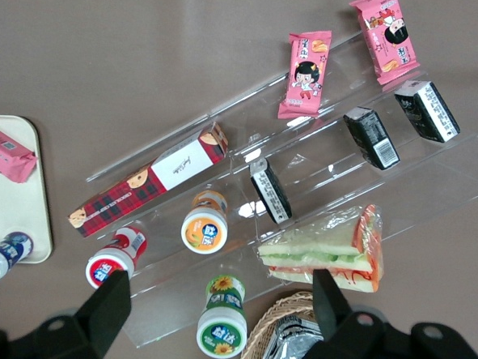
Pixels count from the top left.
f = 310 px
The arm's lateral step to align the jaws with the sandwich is 10.2 cm to the right.
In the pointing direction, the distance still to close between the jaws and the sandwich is 14.1 cm.
